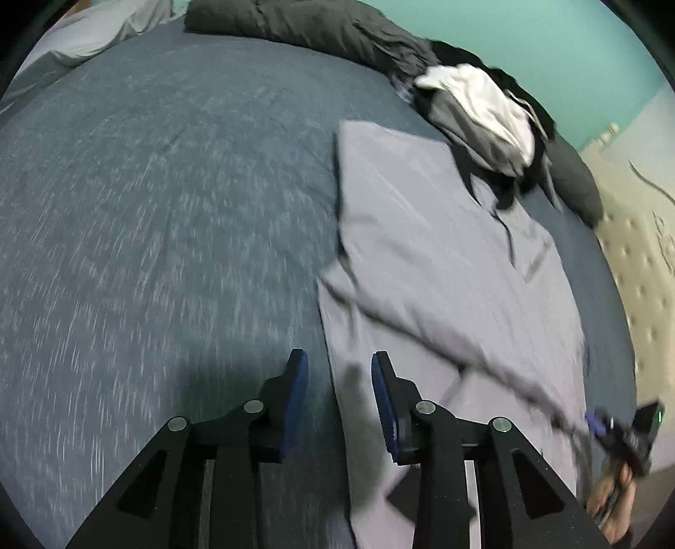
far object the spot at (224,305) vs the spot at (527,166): the spot at (527,166)
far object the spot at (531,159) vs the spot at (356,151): the spot at (531,159)
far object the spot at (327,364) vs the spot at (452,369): the spot at (452,369)
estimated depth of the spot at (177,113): 21.5 cm
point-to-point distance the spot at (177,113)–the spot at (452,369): 39.4 cm
